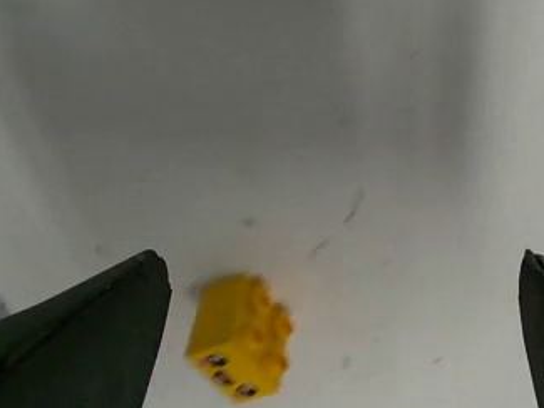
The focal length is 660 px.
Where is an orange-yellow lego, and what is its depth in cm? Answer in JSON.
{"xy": [241, 331], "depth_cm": 21.6}
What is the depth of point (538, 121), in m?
0.19
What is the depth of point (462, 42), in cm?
17.8
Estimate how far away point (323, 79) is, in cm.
18.6
